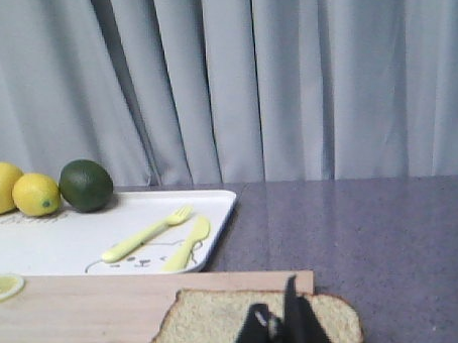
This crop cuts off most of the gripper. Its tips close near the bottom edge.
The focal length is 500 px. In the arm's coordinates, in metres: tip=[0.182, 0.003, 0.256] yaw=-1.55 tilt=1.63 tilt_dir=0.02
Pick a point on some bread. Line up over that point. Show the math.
Bread: at (204, 341)
Going straight down, the gripper lands: below the picture
Offset right in the picture ≈ -0.059 m
Offset up in the picture ≈ 0.187 m
Picture right, in the arm's axes = (cos(yaw), sin(yaw)) = (cos(-1.55), sin(-1.55)) = (0.021, -1.000)
Picture up, in the arm's axes = (-sin(yaw), cos(yaw)) = (1.000, 0.021)
Move = offset right · picture right + offset up · picture up = -0.059 · (0.021, -1.000) + 0.187 · (1.000, 0.021) = (0.186, 0.063) m
Goal = tip + move = (0.182, 0.003) + (0.186, 0.063) = (0.368, 0.066) m
Length of the move = √(0.186² + 0.063²) = 0.196 m
Lined up before the move (within 0.02 m)? 0.196 ≥ 0.02, so no
